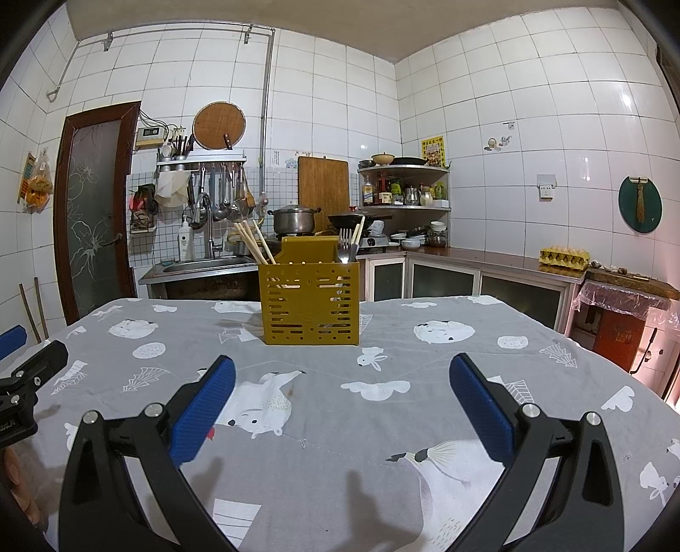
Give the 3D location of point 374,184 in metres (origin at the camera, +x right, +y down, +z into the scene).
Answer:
(0.273, -0.779, 2.049)

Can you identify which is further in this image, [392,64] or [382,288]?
[392,64]

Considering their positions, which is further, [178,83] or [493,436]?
[178,83]

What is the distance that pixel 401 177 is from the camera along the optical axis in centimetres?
203.7

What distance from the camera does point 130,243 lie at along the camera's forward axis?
124.0cm

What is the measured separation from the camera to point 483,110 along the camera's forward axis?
4.801 ft

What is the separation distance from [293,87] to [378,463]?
2.20 meters

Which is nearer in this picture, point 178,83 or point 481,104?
point 178,83

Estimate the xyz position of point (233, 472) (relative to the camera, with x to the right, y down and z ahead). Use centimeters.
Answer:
(-8.7, 15.6, 15.4)

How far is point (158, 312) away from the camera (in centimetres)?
49.9

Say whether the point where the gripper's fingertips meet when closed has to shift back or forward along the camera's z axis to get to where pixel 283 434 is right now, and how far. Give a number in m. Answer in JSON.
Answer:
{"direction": "forward", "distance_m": 0.078}

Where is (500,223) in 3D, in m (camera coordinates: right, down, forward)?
(1.130, -0.388, 1.583)

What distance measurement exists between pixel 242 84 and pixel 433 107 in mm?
1586

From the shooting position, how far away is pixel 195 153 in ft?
4.36

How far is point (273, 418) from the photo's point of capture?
229mm

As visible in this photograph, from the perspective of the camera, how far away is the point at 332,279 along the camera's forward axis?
1.256 ft

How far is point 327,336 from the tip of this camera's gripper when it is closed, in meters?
0.28

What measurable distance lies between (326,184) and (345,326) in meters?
1.69

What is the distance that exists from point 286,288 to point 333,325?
0.299 feet

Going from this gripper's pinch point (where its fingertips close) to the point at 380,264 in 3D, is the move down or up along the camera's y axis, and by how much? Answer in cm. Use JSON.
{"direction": "up", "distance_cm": 12.0}

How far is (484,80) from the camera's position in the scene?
1351 mm

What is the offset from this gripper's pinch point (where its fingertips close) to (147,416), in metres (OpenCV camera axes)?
(-0.062, 0.007, -0.073)

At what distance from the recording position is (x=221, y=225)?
150.8 cm

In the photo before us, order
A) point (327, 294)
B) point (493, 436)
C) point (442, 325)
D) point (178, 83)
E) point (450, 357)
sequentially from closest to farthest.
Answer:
point (493, 436) → point (450, 357) → point (327, 294) → point (442, 325) → point (178, 83)

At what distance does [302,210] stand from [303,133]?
2.525 ft

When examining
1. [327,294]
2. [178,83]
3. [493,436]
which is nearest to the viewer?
[493,436]

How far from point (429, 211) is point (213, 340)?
6.598 feet
